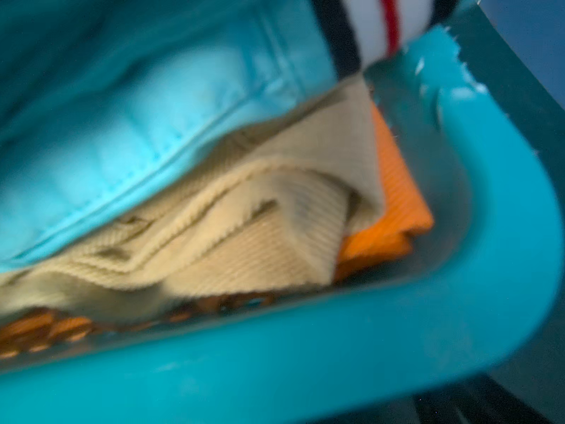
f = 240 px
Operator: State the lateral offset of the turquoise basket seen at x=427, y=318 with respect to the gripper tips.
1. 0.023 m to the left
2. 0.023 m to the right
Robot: 2
